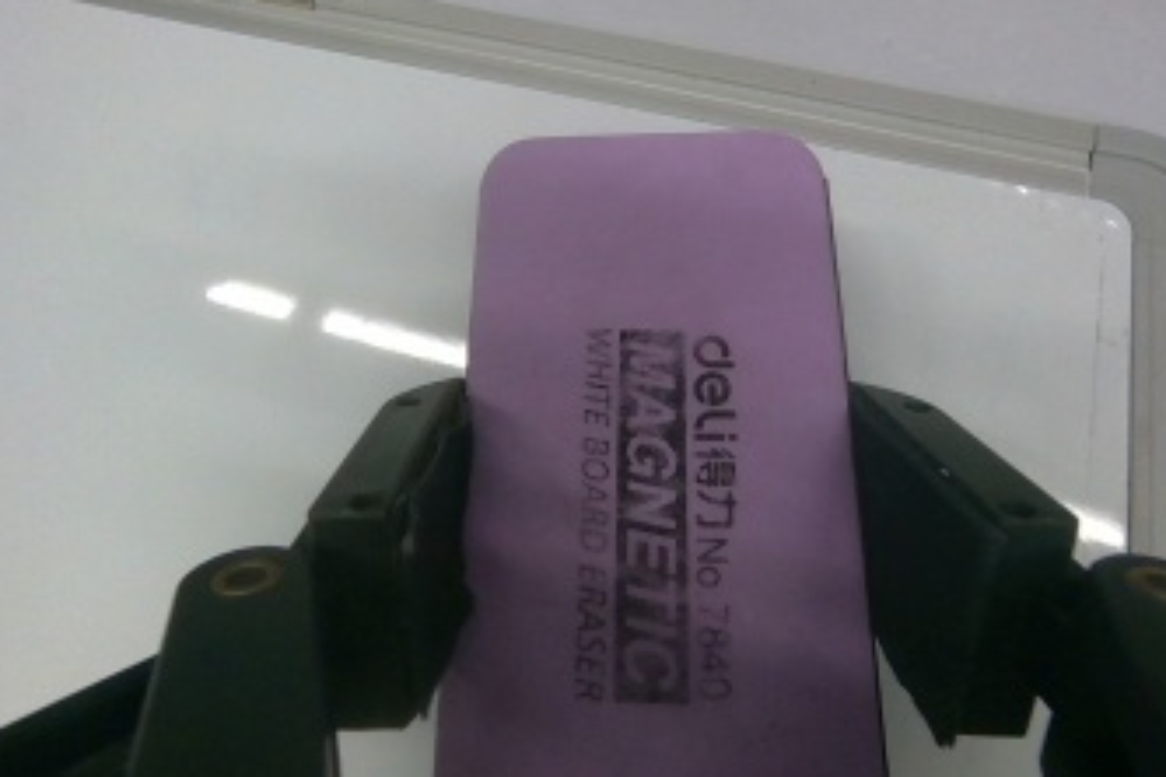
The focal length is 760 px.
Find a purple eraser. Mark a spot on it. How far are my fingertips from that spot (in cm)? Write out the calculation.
Where the fingertips would meet: pixel (636, 446), depth: about 11.2 cm
Purple eraser: pixel (656, 698), depth: about 7.8 cm
Ahead = object depth - fingertip depth = 7.8 - 11.2 = -3.4 cm
Right of the fingertips: about -0.1 cm
Down from the fingertips: about 2.4 cm
Distance = sqrt(ahead^2 + right^2 + down^2) = sqrt((-3.4)^2 + (-0.1)^2 + 2.4^2) = 4.2 cm
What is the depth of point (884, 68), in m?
0.170
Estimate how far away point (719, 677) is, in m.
0.078
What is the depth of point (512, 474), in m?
0.086
